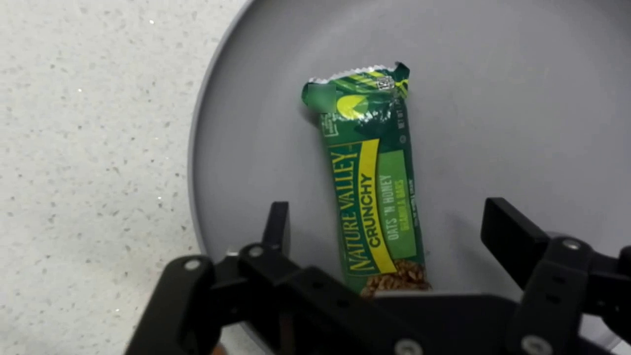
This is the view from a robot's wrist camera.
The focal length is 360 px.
The bar at (369,192) lies at roughly 179 millimetres from the camera.
Measured from the camera, the spot at (234,159) is 188 millimetres away.
The spot at (175,183) has a depth from the camera of 192 millimetres.
The distance of the spot at (534,208) from the bar at (369,192) is about 98 millimetres.
